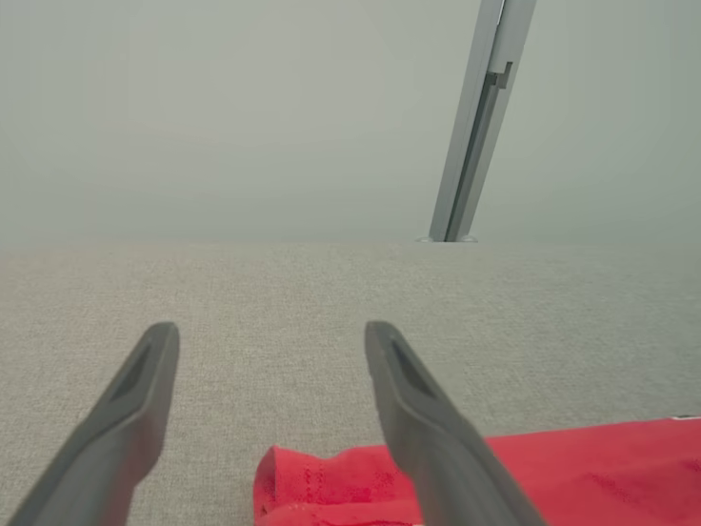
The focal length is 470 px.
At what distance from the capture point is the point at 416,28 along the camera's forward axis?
0.653 m

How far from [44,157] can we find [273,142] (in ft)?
1.090

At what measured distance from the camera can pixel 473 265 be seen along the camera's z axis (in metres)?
0.426

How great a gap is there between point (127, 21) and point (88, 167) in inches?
8.03

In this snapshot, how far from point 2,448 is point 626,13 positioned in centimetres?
84.5

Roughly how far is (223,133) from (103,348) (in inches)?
17.89

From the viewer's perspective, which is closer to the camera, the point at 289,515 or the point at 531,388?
the point at 289,515

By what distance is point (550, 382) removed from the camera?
0.288 m

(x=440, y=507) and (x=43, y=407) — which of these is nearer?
(x=440, y=507)

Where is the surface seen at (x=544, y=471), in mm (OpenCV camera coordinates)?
(85, 92, 210)

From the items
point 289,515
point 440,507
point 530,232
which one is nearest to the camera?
point 440,507

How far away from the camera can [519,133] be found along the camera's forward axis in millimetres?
750

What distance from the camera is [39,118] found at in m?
0.600

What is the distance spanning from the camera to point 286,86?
0.650m

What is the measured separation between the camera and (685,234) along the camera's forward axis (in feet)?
2.861

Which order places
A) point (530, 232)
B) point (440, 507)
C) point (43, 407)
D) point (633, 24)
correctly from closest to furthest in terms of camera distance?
point (440, 507), point (43, 407), point (633, 24), point (530, 232)

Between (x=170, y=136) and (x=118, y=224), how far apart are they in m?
0.161

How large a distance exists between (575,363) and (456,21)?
0.519 meters

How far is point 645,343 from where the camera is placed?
33.7cm

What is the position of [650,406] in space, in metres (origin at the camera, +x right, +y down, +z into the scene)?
(0.170, 0.082, 0.281)

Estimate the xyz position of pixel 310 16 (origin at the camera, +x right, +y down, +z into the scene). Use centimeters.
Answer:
(-5.3, -31.6, 62.0)

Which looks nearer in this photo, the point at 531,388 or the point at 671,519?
the point at 671,519

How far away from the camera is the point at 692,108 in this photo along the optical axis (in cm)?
76.9
